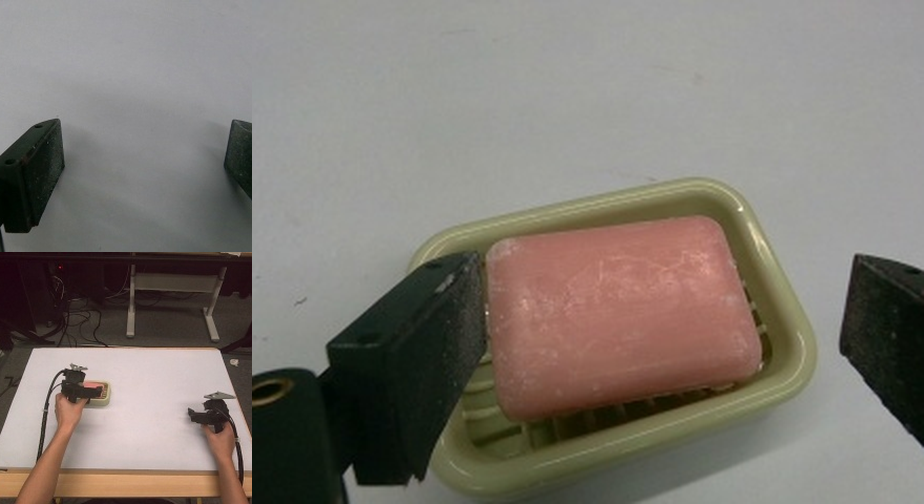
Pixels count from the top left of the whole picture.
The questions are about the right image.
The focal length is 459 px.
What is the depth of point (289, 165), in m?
0.195
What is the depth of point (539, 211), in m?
0.158
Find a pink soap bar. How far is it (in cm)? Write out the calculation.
Location: (626, 312)
Opposite edges: (606, 226), (633, 399)
Size in pixels = √((633 − 606)² + (399 − 226)²) = 175 px
Actual size ≈ 5.1 cm
Distance from the camera = focal length × actual size / size in pixels = 459 × 5.1 / 175 = 13.4 cm
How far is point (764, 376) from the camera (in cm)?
14.1
